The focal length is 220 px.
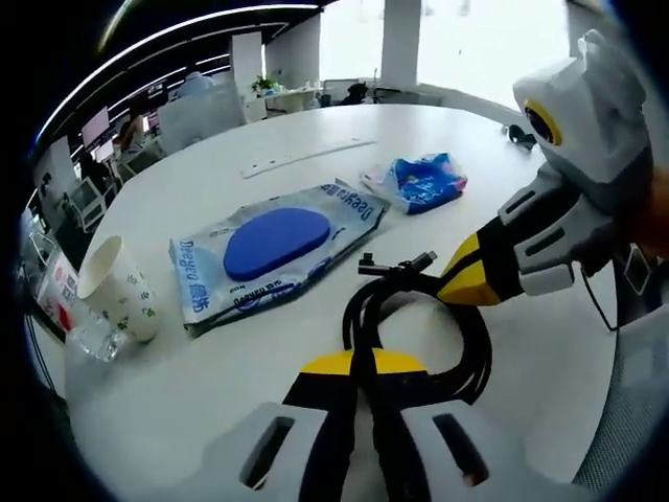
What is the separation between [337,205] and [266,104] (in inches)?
222.70

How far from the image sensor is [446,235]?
226 mm

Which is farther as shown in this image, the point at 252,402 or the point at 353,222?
the point at 353,222

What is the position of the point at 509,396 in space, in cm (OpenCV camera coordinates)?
(11.4, 10.2, 10.8)

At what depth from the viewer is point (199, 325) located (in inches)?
5.66

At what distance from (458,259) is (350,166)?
25.8 centimetres

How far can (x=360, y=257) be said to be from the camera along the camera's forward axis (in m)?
0.201

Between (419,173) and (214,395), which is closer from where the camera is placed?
(214,395)

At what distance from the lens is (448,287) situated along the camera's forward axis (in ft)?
0.467

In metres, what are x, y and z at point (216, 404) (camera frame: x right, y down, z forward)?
(-0.094, 0.100, 0.104)

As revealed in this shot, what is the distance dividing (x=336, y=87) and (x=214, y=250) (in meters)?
2.904

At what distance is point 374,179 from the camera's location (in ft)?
0.967

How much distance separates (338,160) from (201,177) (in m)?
0.283

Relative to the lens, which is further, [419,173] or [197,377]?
[419,173]

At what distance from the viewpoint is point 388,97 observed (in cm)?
216.4

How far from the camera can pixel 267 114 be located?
13.405 feet

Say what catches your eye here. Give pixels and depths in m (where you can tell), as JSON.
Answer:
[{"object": "white table", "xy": [544, 366]}, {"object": "blue pouch", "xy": [423, 180], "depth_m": 0.283}, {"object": "wipes pack", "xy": [277, 246], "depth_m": 0.193}, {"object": "paper cup", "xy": [120, 287]}]

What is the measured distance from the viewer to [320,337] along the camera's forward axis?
0.484 ft
